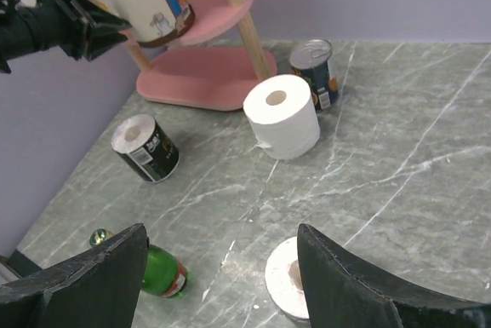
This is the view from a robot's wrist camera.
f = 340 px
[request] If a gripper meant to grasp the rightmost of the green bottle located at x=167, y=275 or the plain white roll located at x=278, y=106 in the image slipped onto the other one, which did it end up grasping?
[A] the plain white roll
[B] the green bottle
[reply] [B] the green bottle
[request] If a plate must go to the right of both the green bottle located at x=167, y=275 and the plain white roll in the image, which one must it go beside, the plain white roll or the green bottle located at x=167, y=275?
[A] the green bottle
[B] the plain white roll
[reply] [B] the plain white roll
